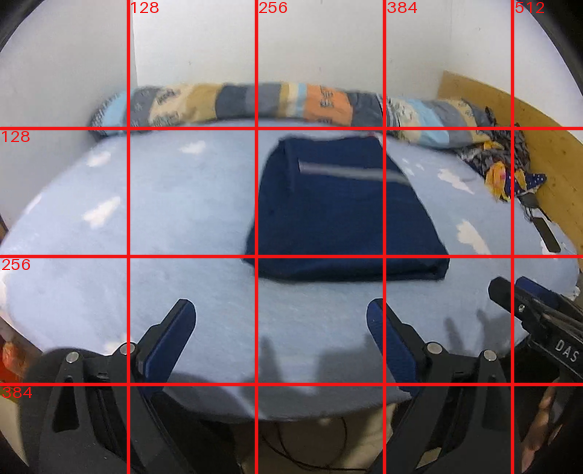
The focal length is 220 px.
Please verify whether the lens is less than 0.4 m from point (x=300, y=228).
Yes
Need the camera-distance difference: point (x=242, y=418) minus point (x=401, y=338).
It's 0.064 m deeper.
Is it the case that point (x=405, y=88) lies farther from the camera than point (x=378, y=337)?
Yes
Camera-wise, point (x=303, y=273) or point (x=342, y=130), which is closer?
Point (x=303, y=273) is nearer.
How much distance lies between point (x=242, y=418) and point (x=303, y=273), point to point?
Close to 0.153 m.
